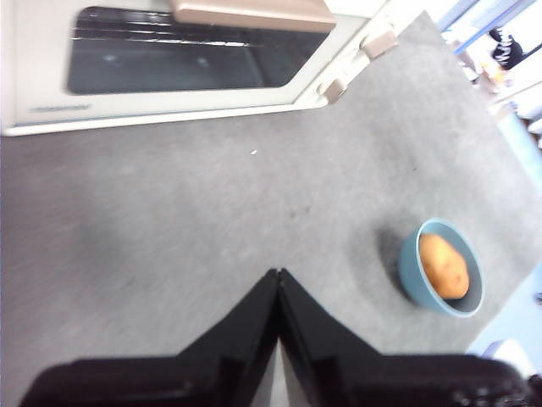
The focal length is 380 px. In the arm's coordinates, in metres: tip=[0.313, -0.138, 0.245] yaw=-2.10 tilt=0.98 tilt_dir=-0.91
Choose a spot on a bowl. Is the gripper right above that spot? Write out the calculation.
Bowl: at (411, 264)
Spot straight below the gripper: (133, 375)
Offset right in the picture ~ 0.285 m
Offset up in the picture ~ 0.132 m
Picture right, in the arm's axes = (cos(yaw), sin(yaw)) = (cos(-2.10), sin(-2.10)) = (-0.505, -0.863)
Picture up, in the arm's axes = (-sin(yaw), cos(yaw)) = (0.863, -0.505)
Move = offset right * picture right + offset up * picture up = 0.285 * (-0.505, -0.863) + 0.132 * (0.863, -0.505) = (-0.030, -0.313) m
Target = tip + move = (0.313, -0.138) + (-0.030, -0.313) = (0.283, -0.451) m
Distance to move = sqrt((-0.030)**2 + (-0.313)**2) = 0.314 m
Lined up (within 0.02 m)? 0.314 >= 0.02, so no
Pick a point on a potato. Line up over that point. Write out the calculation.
Potato: at (445, 265)
Spot straight below the gripper: (133, 375)
Offset right in the picture ~ 0.324 m
Offset up in the picture ~ 0.132 m
Picture right, in the arm's axes = (cos(yaw), sin(yaw)) = (cos(-2.10), sin(-2.10)) = (-0.505, -0.863)
Picture up, in the arm's axes = (-sin(yaw), cos(yaw)) = (0.863, -0.505)
Move = offset right * picture right + offset up * picture up = 0.324 * (-0.505, -0.863) + 0.132 * (0.863, -0.505) = (-0.050, -0.346) m
Target = tip + move = (0.313, -0.138) + (-0.050, -0.346) = (0.263, -0.484) m
Distance to move = sqrt((-0.050)**2 + (-0.346)**2) = 0.350 m
Lined up before the move (within 0.02 m)? 0.350 >= 0.02, so no
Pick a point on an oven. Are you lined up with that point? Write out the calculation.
Oven: at (170, 94)
Spot straight below the gripper: (133, 375)
Offset right in the picture ~ -0.023 m (measured in the arm's xy plane; from this camera angle, the point appears right of the landing spot)
Offset up in the picture ~ 0.224 m
Picture right, in the arm's axes = (cos(yaw), sin(yaw)) = (cos(-2.10), sin(-2.10)) = (-0.505, -0.863)
Picture up, in the arm's axes = (-sin(yaw), cos(yaw)) = (0.863, -0.505)
Move = offset right * picture right + offset up * picture up = -0.023 * (-0.505, -0.863) + 0.224 * (0.863, -0.505) = (0.205, -0.093) m
Target = tip + move = (0.313, -0.138) + (0.205, -0.093) = (0.518, -0.231) m
Distance to move = sqrt(0.205**2 + (-0.093)**2) = 0.225 m
Lined up (within 0.02 m)? 0.225 >= 0.02, so no
